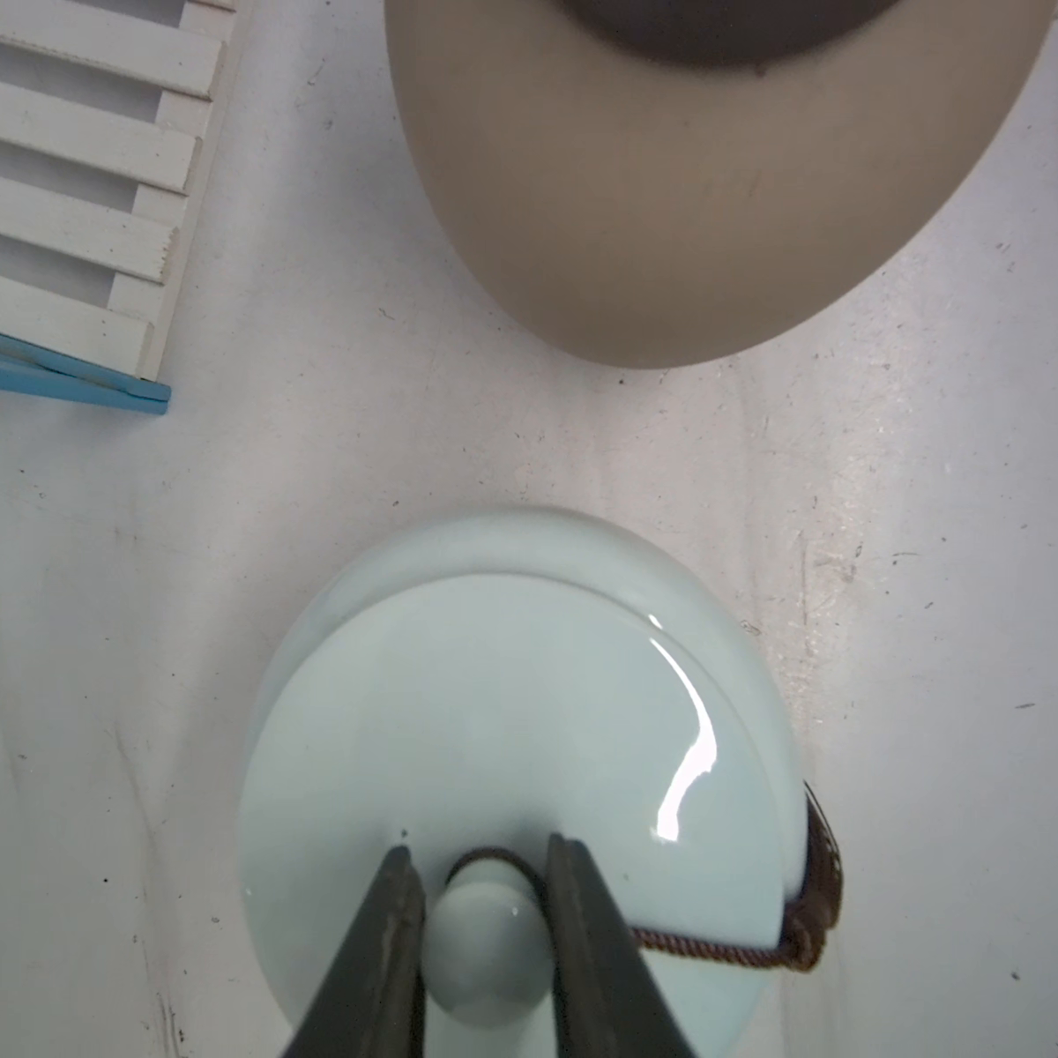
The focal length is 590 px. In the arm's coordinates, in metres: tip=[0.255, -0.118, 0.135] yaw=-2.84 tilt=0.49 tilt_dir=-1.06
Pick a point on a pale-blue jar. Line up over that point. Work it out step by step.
Pale-blue jar: pixel (514, 716)
Where the gripper would land: (473, 866)
Offset right in the image ≈ 0.007 m
Offset up in the image ≈ 0.024 m
Image right, in the arm's axes = (cos(yaw), sin(yaw)) = (cos(-2.84), sin(-2.84)) = (-0.955, -0.297)
Image up, in the arm's axes = (-sin(yaw), cos(yaw)) = (0.297, -0.955)
Move = offset right × image right + offset up × image up = 0.007 × (-0.955, -0.297) + 0.024 × (0.297, -0.955) = (0.000, -0.025) m
Goal = tip + move = (0.255, -0.118) + (0.000, -0.025) = (0.255, -0.143) m
Length of the move = √(0.000² + (-0.025)²) = 0.025 m
Already lined up (within 0.02 m)? 0.025 ≥ 0.02, so no
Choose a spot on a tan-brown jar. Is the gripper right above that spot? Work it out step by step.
Tan-brown jar: pixel (697, 211)
Where the gripper would land: (473, 866)
Offset right in the image ≈ 0.037 m
Offset up in the image ≈ 0.099 m
Image right, in the arm's axes = (cos(yaw), sin(yaw)) = (cos(-2.84), sin(-2.84)) = (-0.955, -0.297)
Image up, in the arm's axes = (-sin(yaw), cos(yaw)) = (0.297, -0.955)
Move = offset right × image right + offset up × image up = 0.037 × (-0.955, -0.297) + 0.099 × (0.297, -0.955) = (-0.006, -0.106) m
Goal = tip + move = (0.255, -0.118) + (-0.006, -0.106) = (0.249, -0.224) m
Length of the move = √((-0.006)² + (-0.106)²) = 0.106 m
Lined up (within 0.02 m)? 0.106 ≥ 0.02, so no
